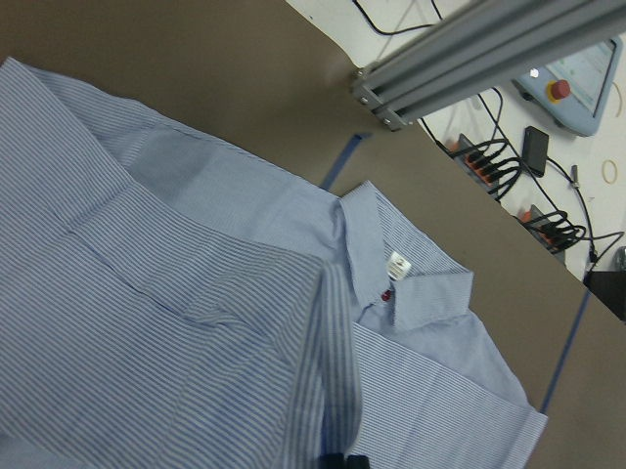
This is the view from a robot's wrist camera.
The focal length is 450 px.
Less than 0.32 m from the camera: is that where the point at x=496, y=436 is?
no
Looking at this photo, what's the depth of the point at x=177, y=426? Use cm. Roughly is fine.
Roughly 29 cm.
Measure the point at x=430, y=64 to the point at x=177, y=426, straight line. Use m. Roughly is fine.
Close to 0.33 m.
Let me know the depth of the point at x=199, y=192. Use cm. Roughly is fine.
The point at x=199, y=192 sits about 38 cm away.
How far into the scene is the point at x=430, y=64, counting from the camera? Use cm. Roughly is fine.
Estimated at 37 cm.
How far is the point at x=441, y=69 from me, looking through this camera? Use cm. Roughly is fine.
Roughly 36 cm from the viewpoint.
